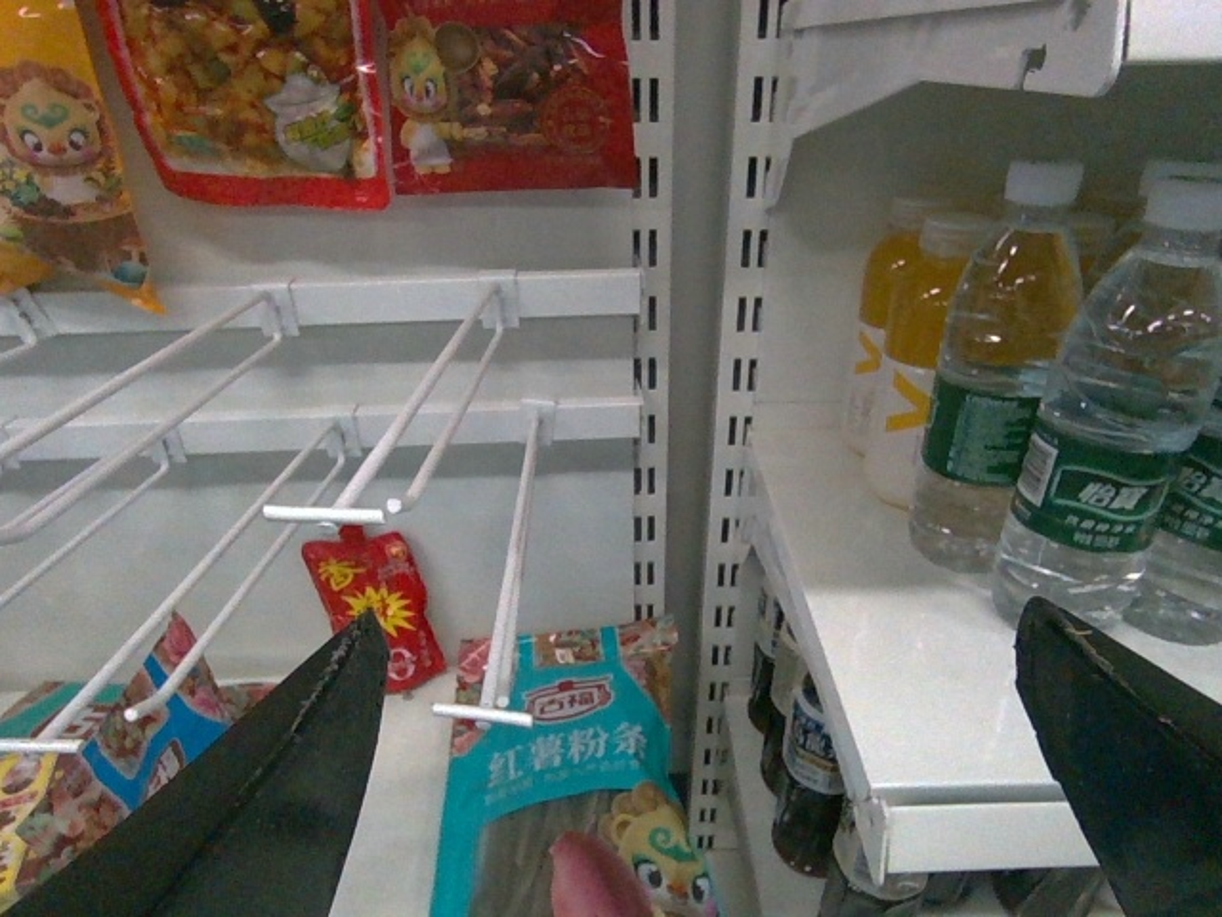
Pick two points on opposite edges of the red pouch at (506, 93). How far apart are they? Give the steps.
Physical size ≈ 13.6 cm
Edge pixels: (391, 97), (628, 89)
Apparent size = √((628 − 391)² + (97 − 89)²) = 237 px
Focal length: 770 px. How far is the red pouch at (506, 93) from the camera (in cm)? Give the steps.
Distance = focal length × physical size ÷ apparent size = 770 × 13.6 ÷ 237 = 44.2 cm
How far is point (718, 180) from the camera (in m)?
0.533
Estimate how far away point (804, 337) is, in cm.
57.5
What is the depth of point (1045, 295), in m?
0.363
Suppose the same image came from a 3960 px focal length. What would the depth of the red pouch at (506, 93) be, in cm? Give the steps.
Distance = focal length × physical size ÷ apparent size = 3960 × 13.6 ÷ 237 = 227.2 cm
